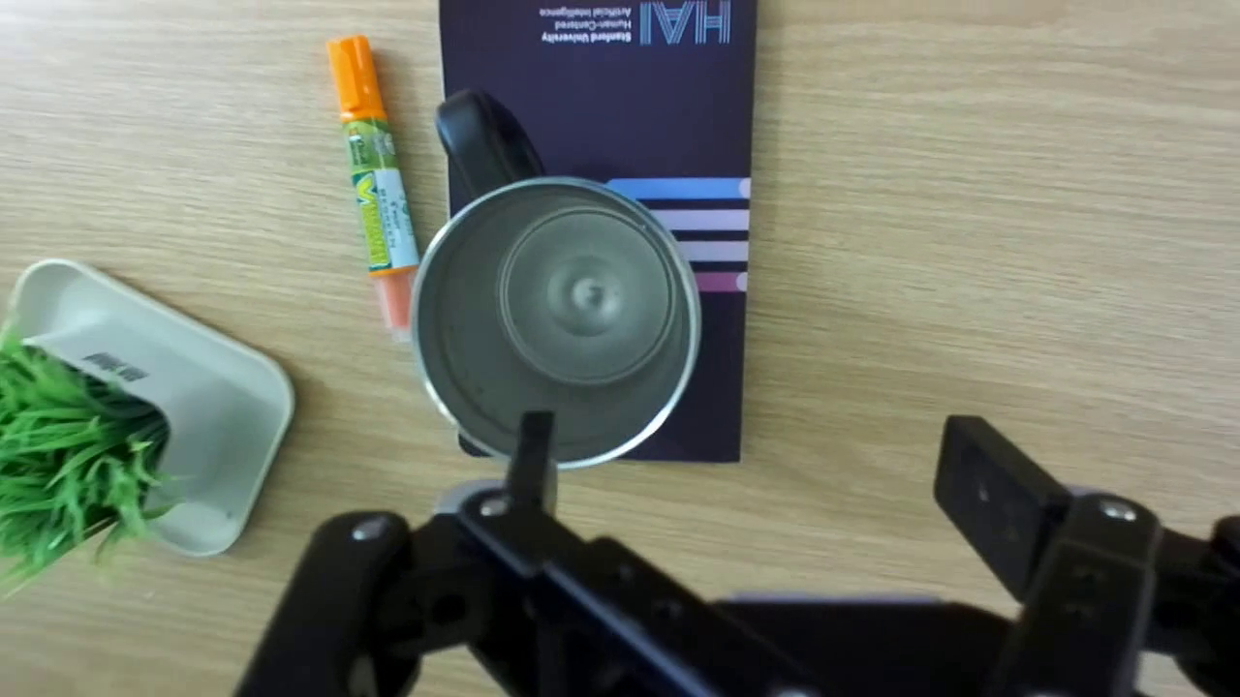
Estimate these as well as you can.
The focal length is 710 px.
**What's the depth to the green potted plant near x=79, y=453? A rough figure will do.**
27 cm

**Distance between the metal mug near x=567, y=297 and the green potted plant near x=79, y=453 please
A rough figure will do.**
20 cm

